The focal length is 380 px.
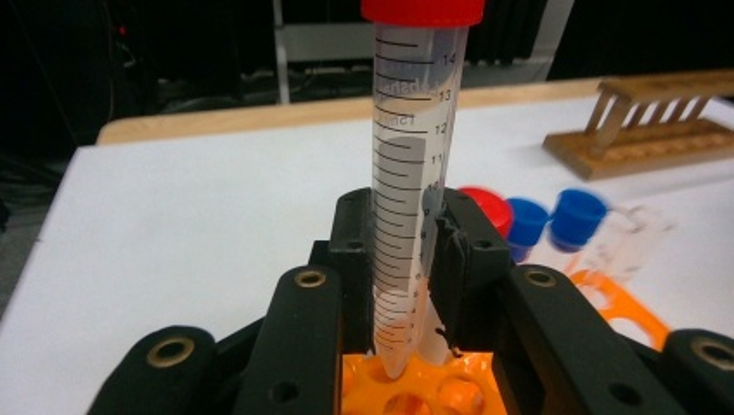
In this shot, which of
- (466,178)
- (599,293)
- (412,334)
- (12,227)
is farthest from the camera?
(12,227)

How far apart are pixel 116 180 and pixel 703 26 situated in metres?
1.342

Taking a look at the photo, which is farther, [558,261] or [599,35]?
[599,35]

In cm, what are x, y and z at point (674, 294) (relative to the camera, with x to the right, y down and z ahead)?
(20.8, 5.9, 25.2)

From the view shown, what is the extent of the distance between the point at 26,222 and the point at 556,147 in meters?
1.428

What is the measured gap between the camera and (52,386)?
0.601 ft

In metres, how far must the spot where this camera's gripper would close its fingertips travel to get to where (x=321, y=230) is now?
0.172

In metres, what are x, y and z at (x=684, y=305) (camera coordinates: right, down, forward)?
(0.209, 0.064, 0.246)

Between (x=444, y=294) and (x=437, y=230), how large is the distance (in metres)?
0.015

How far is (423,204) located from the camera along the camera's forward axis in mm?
83

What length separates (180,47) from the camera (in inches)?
65.30

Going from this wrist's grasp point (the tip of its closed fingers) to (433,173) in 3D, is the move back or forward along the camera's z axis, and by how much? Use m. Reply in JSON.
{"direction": "back", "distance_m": 0.035}

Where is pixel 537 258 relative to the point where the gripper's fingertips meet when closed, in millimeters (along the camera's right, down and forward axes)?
(56, 12, 30)

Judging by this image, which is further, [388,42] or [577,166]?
[577,166]

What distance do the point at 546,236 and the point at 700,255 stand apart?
238 mm

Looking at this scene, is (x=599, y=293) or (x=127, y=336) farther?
(x=127, y=336)

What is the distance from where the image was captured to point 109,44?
1147mm

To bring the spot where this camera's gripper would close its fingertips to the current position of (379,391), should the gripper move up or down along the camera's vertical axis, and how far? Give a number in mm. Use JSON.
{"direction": "down", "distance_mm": 63}

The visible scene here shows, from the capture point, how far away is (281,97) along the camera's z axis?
1.713m

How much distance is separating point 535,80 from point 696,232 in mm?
2352

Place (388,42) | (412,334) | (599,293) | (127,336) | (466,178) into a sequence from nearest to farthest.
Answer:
(388,42) < (412,334) < (599,293) < (127,336) < (466,178)

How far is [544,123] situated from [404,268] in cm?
42.3

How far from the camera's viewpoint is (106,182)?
0.309m

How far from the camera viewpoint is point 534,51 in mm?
2612

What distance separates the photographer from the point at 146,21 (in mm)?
1688

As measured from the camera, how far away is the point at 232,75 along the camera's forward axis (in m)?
1.573

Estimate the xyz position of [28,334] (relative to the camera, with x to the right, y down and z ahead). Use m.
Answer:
(-0.184, 0.069, 0.203)
